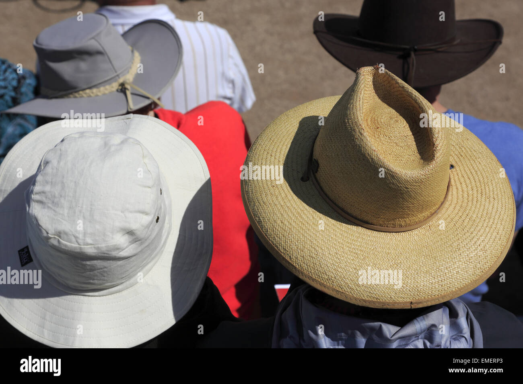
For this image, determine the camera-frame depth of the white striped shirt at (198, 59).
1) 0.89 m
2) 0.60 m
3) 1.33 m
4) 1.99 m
3

